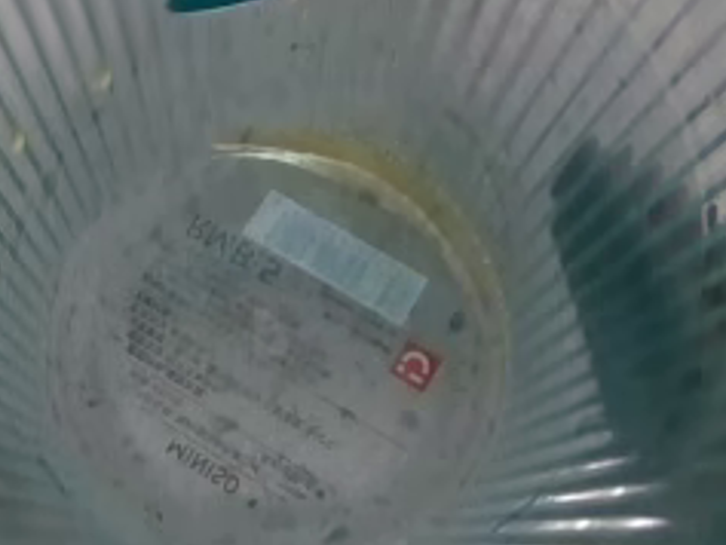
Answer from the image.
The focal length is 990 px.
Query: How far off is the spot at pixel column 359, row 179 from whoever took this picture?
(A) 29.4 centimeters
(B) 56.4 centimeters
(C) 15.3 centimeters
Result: C
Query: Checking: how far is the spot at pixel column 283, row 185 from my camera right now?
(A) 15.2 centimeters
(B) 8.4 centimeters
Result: A
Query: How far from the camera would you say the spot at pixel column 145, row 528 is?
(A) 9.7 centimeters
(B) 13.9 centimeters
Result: B
